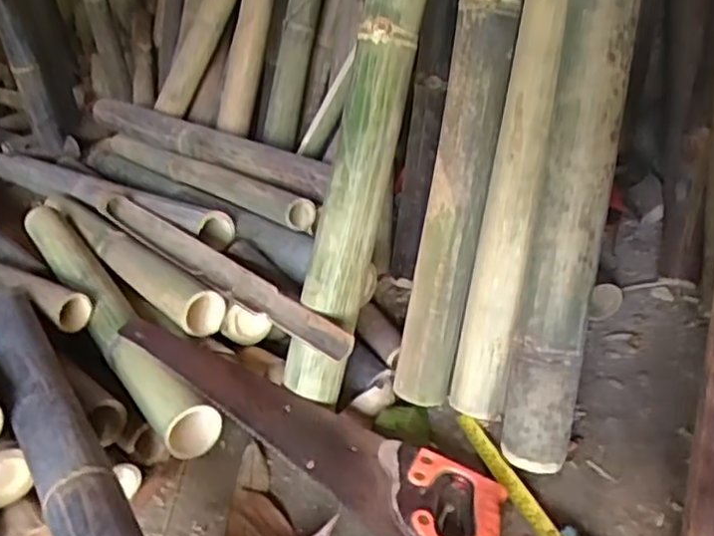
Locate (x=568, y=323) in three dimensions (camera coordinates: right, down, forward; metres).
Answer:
(0.221, 0.058, 0.723)

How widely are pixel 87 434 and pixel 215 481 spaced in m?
0.183

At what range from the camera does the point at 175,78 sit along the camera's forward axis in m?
1.660

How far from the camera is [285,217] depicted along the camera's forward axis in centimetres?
102.5

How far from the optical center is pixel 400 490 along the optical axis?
72.3cm

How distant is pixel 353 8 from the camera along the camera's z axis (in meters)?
1.418

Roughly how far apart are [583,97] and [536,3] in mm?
140

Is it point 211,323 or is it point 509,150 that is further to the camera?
point 211,323

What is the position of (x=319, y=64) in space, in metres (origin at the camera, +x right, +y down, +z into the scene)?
(-0.082, -0.444, 1.507)

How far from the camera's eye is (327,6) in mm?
1531

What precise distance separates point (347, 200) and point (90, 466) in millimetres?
372

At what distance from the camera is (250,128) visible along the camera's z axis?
161.9 cm

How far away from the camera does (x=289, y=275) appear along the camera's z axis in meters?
0.991

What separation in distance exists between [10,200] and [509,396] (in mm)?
1313

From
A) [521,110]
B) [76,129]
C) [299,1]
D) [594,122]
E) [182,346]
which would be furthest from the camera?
[76,129]

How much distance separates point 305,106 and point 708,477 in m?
1.232

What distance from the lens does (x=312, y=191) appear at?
3.621 ft

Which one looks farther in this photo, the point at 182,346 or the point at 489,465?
the point at 182,346

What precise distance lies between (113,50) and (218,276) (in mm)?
1249

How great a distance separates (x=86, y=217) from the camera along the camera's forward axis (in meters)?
1.207

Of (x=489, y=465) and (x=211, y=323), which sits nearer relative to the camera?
(x=489, y=465)

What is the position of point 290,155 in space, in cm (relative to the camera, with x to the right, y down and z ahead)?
(-11.1, -18.8, 116.3)

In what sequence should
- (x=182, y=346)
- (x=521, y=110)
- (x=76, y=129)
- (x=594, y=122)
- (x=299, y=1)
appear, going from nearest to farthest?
(x=594, y=122), (x=521, y=110), (x=182, y=346), (x=299, y=1), (x=76, y=129)
